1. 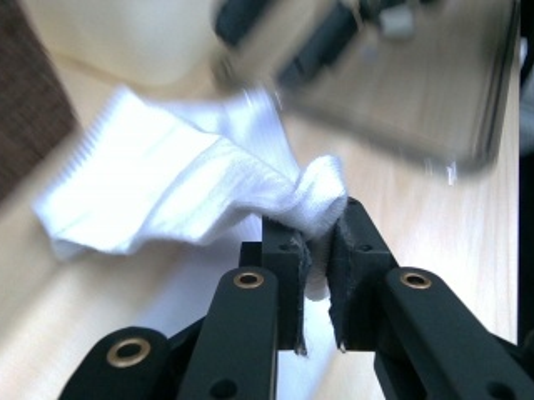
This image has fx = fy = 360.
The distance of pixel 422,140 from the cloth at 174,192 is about 6.6 in.
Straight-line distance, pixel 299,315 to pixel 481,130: 8.9 in.
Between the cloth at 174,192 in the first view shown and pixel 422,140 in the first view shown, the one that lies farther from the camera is pixel 422,140 in the first view shown.
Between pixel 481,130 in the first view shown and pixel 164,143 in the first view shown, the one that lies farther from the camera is pixel 481,130 in the first view shown.
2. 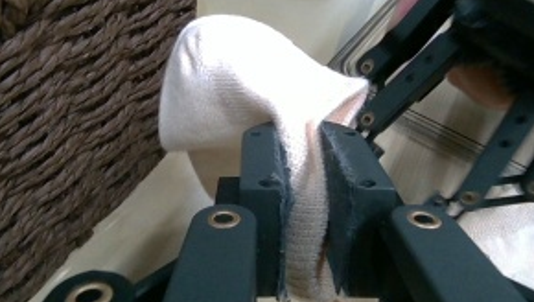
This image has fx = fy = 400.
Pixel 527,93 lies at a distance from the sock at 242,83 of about 4.4 in.
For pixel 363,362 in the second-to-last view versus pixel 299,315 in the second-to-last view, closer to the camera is pixel 299,315 in the second-to-last view.
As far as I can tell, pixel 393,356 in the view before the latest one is 2.8 in from the camera.
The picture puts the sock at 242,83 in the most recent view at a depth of 4.0 in.
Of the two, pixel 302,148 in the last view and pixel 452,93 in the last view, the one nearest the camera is pixel 302,148 in the last view.
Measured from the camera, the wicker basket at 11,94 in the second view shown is 4.0 in away.
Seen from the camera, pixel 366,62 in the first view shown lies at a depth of 10.9 in.
